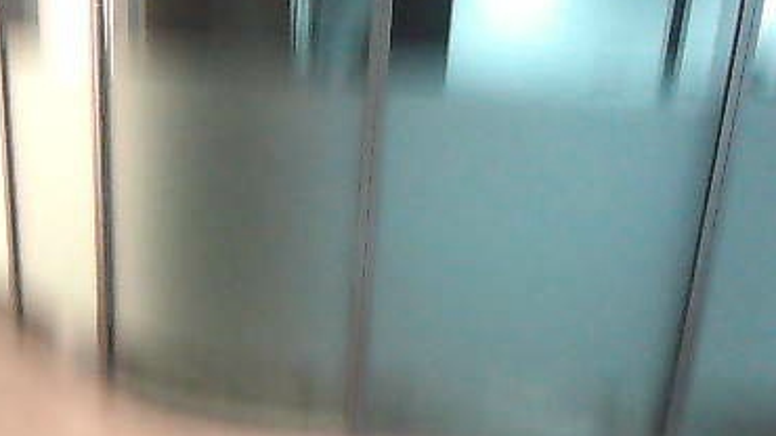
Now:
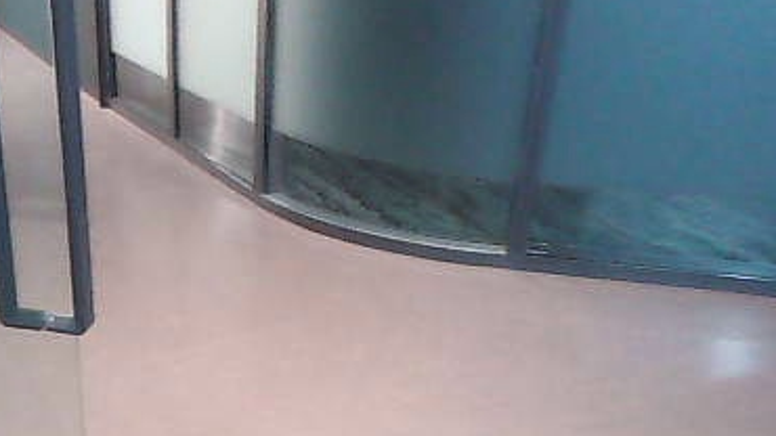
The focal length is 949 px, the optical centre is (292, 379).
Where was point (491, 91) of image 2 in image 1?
[319, 286]
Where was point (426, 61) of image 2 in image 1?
[258, 260]
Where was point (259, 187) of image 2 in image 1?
[105, 371]
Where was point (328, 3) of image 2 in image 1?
[164, 207]
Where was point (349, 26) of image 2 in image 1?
[184, 228]
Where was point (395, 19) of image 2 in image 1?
[227, 224]
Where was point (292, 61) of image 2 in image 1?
[133, 257]
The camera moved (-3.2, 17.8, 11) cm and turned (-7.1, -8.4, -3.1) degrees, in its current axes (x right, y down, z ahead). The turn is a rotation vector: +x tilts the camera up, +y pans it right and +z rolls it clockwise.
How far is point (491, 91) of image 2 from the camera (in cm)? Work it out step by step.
In image 1: (319, 286)
Lens distortion: small
Corrected for the turn = (319, 286) rotated by (7.1, 8.4, 3.1) degrees = (470, 168)
Parallax in y = 168 − 91 = 77 px
Pixels from centre = 168 − 379 = -211 px
Depth = (focal length × move down − pixels from centre × move ahead) / parallax = (949 × 17.8 − (-211) × 11) / 77 = (16892.2 − (-2321)) / 77 = 19213.2 / 77 = 249.5 cm
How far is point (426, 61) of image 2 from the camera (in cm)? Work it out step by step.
In image 1: (258, 260)
Lens distortion: small
Corrected for the turn = (258, 260) rotated by (7.1, 8.4, 3.1) degrees = (409, 139)
Parallax in y = 139 − 61 = 78 px
Pixels from centre = 139 − 379 = -240 px
Depth = (focal length × move down − pixels from centre × move ahead) / parallax = (949 × 17.8 − (-240) × 11) / 78 = (16892.2 − (-2640)) / 78 = 19532.2 / 78 = 250.4 cm
